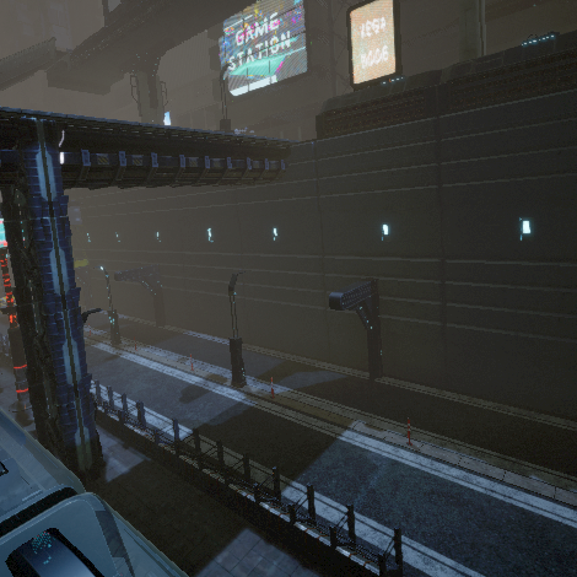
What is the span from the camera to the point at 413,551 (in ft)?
35.8

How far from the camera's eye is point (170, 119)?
47.6m

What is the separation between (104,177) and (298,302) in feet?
41.8

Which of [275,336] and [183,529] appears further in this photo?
[275,336]

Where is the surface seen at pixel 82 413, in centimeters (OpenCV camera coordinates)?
(-688, 409, 1302)

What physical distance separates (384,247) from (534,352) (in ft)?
23.3

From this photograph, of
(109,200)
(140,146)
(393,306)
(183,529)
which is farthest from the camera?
(109,200)

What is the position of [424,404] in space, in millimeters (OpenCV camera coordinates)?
(5616, 4768, 17746)

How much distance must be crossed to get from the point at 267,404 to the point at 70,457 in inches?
321

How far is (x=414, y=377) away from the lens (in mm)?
19727

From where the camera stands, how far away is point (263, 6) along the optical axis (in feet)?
102

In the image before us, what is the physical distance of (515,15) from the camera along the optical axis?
73.1ft

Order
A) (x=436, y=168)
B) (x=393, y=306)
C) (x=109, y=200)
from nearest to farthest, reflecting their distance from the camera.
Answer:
(x=436, y=168) → (x=393, y=306) → (x=109, y=200)

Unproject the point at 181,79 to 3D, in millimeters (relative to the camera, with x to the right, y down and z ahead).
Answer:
(-13386, -26061, 45393)

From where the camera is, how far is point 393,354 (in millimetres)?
20081

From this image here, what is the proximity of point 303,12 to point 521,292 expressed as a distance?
87.8 feet

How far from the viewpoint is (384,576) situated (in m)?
9.39

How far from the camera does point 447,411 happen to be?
17.1m

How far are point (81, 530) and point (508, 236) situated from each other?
16320 millimetres

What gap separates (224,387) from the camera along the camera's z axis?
2017 cm

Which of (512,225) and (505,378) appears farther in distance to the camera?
(505,378)

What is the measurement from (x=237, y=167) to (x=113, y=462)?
42.9 ft
